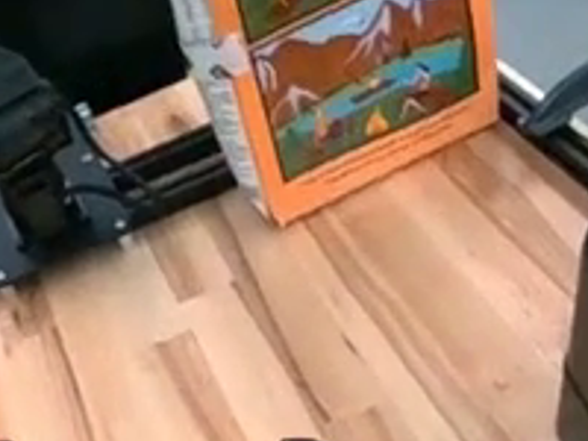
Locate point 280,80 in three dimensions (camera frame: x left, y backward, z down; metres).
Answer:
(0.014, -0.707, -0.099)

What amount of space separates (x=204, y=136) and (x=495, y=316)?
311 mm

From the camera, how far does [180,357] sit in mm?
683

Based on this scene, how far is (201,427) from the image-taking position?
24.89 inches

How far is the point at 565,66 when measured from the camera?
2386mm

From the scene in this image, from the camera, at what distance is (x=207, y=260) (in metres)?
0.756

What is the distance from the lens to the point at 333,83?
729 mm

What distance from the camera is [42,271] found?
77.8 cm

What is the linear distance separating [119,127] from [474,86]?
0.321 m

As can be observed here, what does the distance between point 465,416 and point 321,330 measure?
0.386ft

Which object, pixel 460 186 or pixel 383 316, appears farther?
pixel 460 186

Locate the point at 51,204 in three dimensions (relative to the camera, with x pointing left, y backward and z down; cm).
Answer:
(19.8, -75.8, -1.4)

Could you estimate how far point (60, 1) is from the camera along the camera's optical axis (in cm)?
98.8

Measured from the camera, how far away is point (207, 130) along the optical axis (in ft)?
2.804

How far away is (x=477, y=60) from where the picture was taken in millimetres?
786

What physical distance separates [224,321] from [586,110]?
1.041 ft

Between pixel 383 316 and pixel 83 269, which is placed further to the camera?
pixel 83 269

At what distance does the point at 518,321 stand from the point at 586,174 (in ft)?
0.458

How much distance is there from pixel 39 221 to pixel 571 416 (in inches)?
16.70

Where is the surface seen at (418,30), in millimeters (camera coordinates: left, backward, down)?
(-84, -746, -136)
